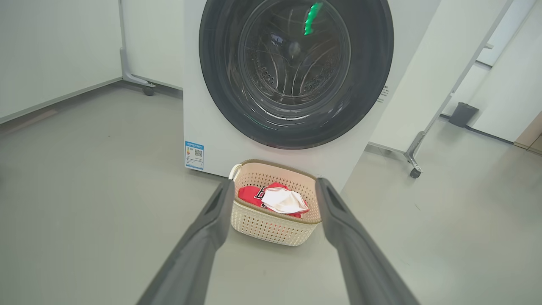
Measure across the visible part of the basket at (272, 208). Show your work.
Actual size: about 23.9 cm
Edge pixels: (265, 240), (282, 165)
Apparent size = sqrt((282 - 265)^2 + (240 - 165)^2) = 77 px
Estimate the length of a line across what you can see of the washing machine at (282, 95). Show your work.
Actual size: about 57.1 cm
Edge pixels: (183, 95), (392, 95)
Apparent size = 392 - 183 = 209 px
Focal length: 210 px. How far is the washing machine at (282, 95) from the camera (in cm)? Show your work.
Distance = focal length * actual size / apparent size = 210 * 57.1 / 209 = 57.4 cm
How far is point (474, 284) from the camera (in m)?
0.652
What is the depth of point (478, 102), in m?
2.422
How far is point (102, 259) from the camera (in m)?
0.442
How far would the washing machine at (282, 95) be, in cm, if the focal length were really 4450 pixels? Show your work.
Distance = focal length * actual size / apparent size = 4450 * 57.1 / 209 = 1215.8 cm
